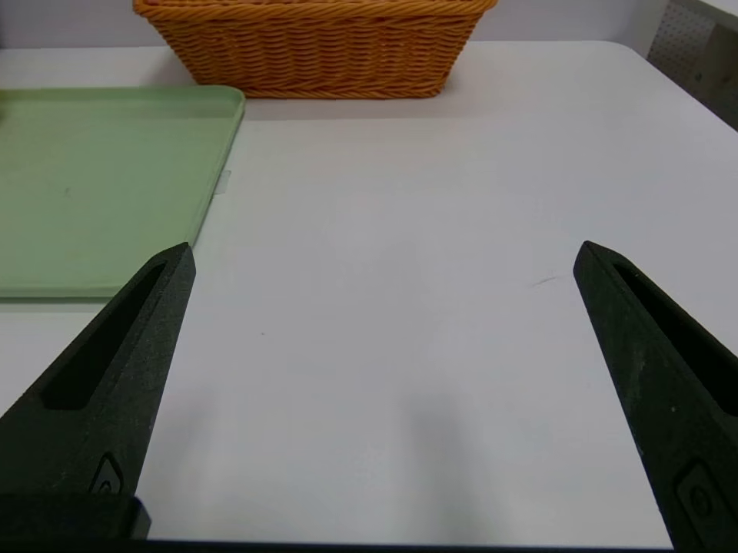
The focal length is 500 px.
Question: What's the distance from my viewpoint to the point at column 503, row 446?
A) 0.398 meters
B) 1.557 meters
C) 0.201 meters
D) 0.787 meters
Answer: C

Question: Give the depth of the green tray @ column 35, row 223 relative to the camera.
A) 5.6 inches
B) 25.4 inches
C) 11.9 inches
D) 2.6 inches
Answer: C

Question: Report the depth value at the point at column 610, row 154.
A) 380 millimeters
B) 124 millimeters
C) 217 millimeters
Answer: A

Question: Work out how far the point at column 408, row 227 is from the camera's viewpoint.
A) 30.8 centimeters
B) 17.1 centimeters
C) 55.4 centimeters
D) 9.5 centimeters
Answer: A

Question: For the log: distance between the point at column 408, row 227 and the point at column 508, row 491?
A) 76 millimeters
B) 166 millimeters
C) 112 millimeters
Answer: B

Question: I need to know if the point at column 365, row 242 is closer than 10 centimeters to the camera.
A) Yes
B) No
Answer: B

